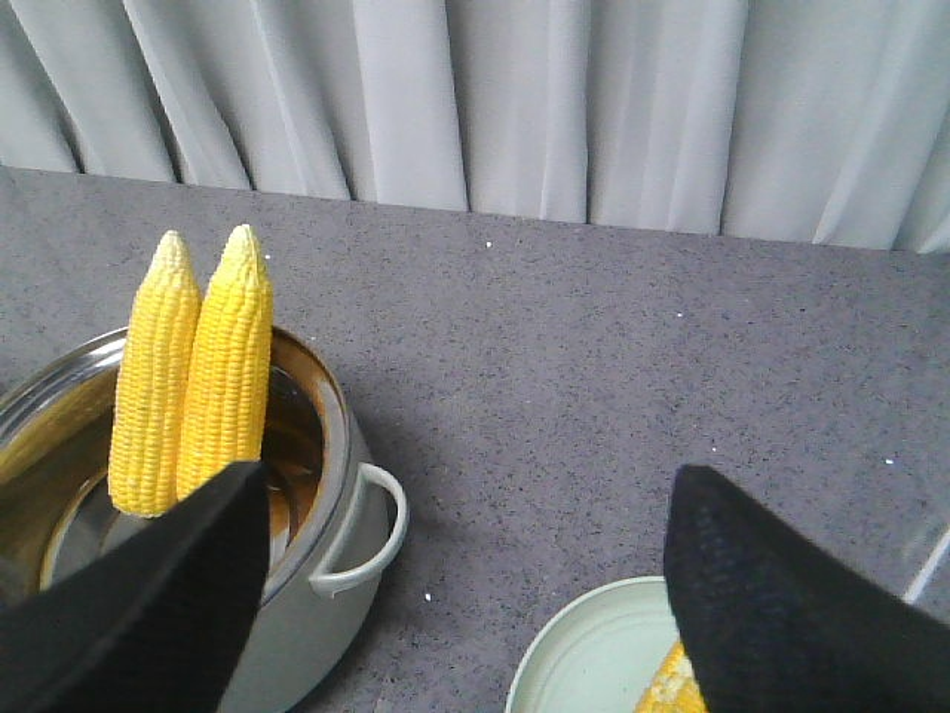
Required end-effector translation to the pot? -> Left: 0.071 meters, then down: 0.167 meters, then forward: 0.216 meters
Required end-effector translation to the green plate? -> Right: 0.073 meters, then down: 0.263 meters, then forward: 0.235 meters
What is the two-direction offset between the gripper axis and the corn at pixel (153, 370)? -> Left: 0.191 meters, then down: 0.108 meters
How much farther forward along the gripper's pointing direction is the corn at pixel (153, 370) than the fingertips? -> ~0.305 meters
